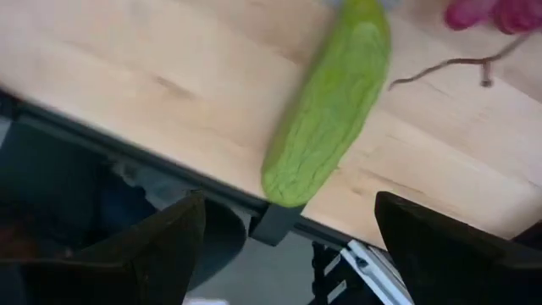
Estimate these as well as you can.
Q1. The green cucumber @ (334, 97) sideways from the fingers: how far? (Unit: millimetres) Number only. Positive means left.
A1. -27

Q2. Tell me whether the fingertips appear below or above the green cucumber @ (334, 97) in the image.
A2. below

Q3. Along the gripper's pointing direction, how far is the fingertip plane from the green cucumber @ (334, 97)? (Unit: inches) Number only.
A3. 2

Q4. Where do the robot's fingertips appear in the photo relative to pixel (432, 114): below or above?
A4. below

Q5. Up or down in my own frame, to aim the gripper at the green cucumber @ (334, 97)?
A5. up

